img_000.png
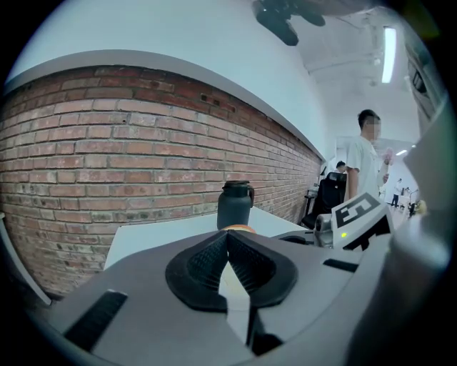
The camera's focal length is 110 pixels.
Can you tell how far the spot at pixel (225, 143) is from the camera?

Roughly 58.0 centimeters

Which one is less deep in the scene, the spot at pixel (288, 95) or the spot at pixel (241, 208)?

The spot at pixel (241, 208)

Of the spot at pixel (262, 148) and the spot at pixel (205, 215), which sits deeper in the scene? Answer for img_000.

The spot at pixel (262, 148)

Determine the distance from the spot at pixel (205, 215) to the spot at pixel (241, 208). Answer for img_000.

Roughly 26.2 centimeters

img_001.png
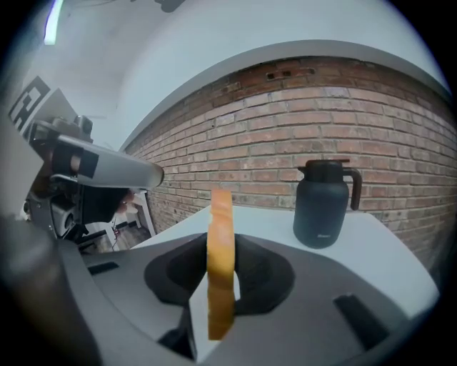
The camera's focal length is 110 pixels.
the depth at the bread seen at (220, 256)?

Roughly 8.6 centimeters

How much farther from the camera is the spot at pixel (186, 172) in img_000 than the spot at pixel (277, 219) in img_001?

9.9 centimeters

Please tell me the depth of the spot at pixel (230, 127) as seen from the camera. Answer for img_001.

Roughly 49.6 centimeters

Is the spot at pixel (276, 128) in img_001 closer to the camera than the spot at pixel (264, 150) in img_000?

Yes

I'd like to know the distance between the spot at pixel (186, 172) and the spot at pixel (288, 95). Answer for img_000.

Roughly 97.9 centimeters

